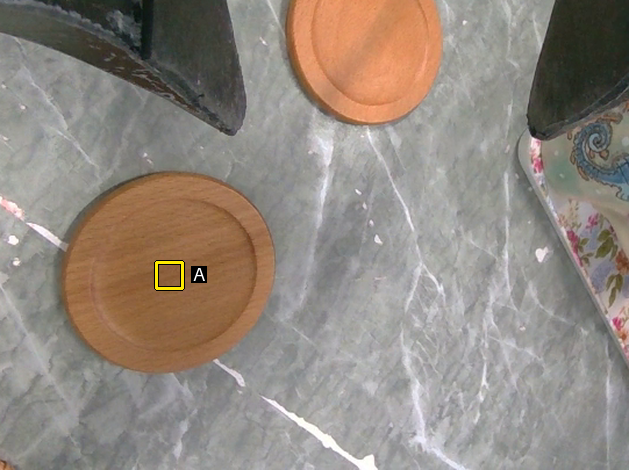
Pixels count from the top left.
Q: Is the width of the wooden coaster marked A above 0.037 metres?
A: Yes
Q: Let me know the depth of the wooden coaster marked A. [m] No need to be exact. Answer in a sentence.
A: The camera is separated from the wooden coaster marked A by 0.22 metres.
